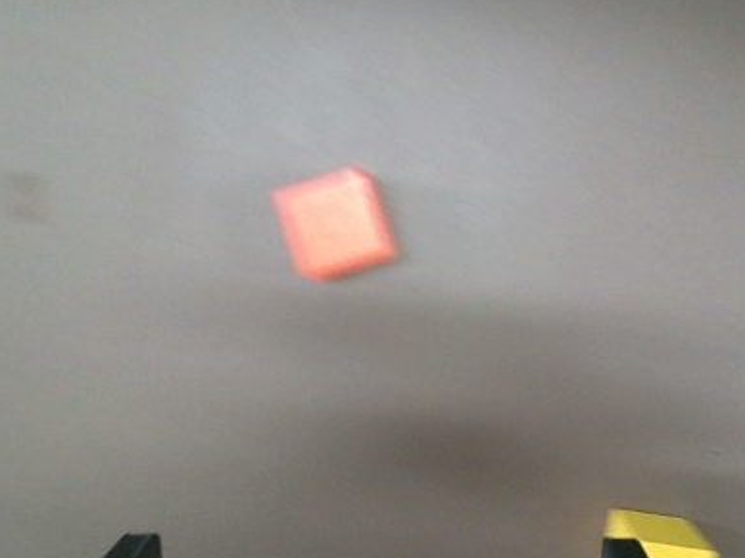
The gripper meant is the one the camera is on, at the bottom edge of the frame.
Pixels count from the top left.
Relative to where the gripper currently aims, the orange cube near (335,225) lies 4.2 centimeters to the left and 6.7 centimeters up.
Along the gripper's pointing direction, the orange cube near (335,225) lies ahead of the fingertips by 25.1 centimeters.
